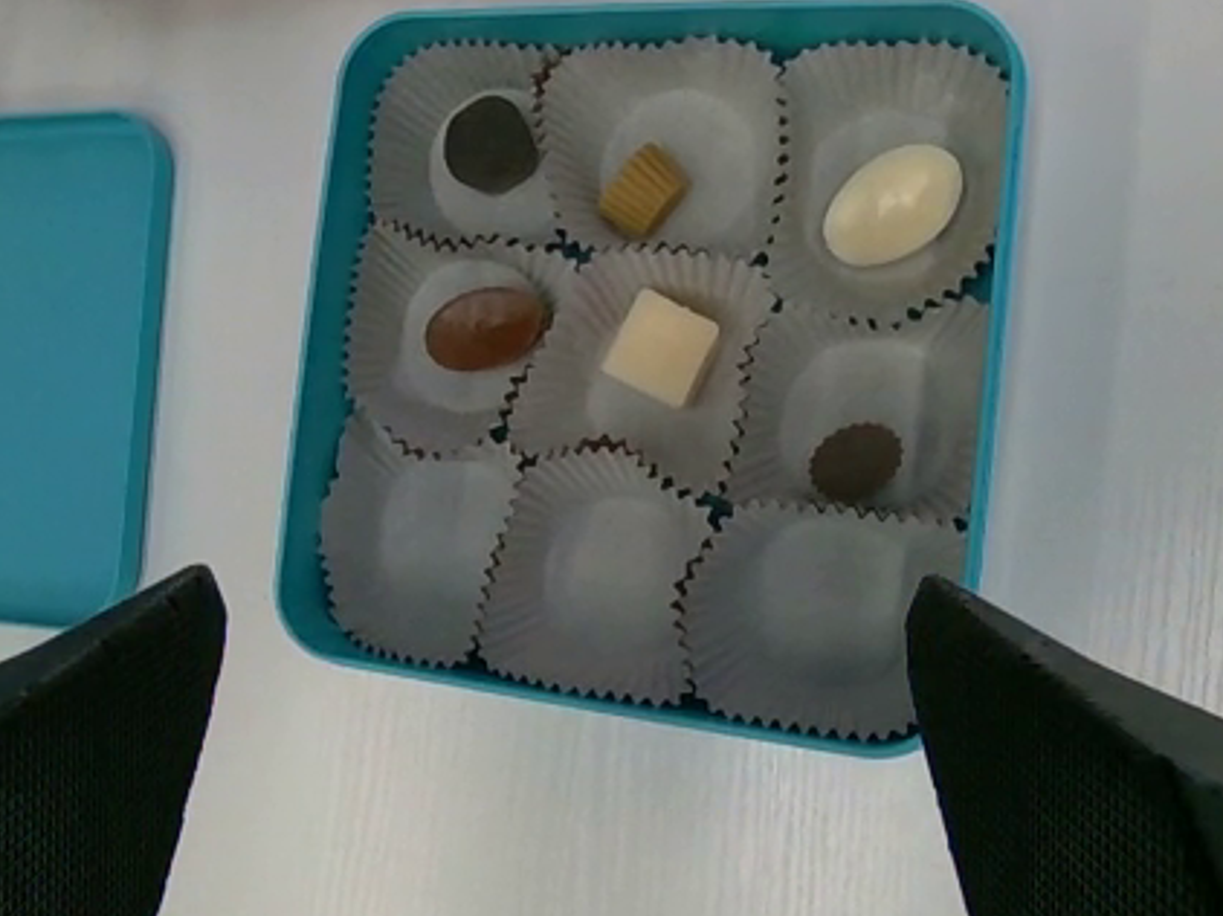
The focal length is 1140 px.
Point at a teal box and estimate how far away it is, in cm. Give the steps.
Pixel: (326, 346)
Opposite edges: (611, 710), (697, 5)
Apparent size = sqrt((697 - 611)^2 + (710 - 5)^2) = 710 px
Real size: about 19.2 cm
Distance from the camera = focal length * real size / apparent size = 1140 * 19.2 / 710 = 30.8 cm
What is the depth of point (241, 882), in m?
0.376
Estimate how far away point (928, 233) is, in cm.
30.5
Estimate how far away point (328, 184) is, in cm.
32.6
